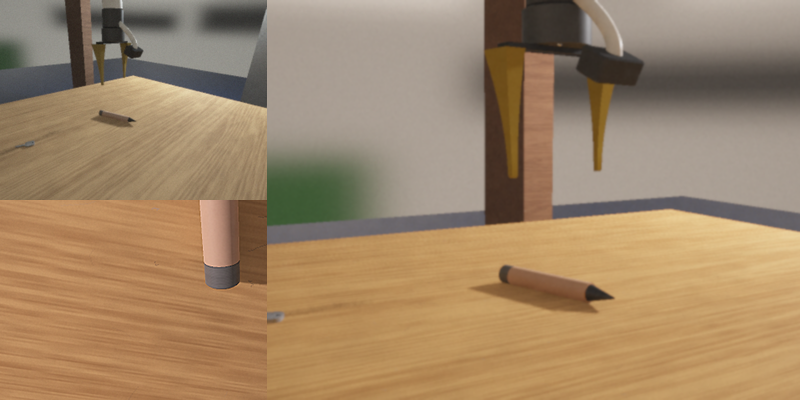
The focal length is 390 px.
Point <219, 336>: more than 20 inches from the lens or not? (Y/N) N
Point <177, 377> — depth? I need it in inches. approximately 9.5 inches
Find the depth of point <171, 313>. I need it in inches. approximately 8.7 inches
How far off is point <47, 353> from whoever took this picture? I need it in inches. approximately 9.2 inches
At what distance from the camera does point <5, 292> appear? I need it in inches. approximately 8.4 inches
